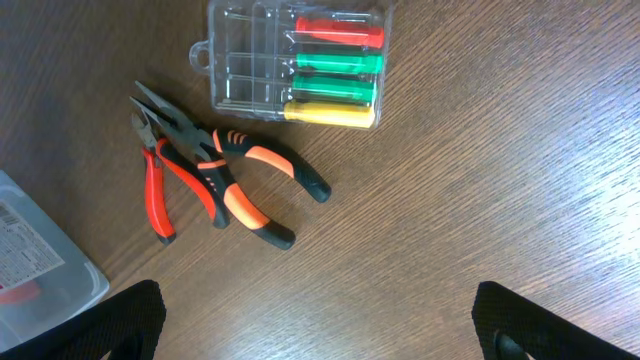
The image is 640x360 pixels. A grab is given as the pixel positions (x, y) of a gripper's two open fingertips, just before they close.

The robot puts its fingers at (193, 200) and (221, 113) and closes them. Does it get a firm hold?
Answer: Yes

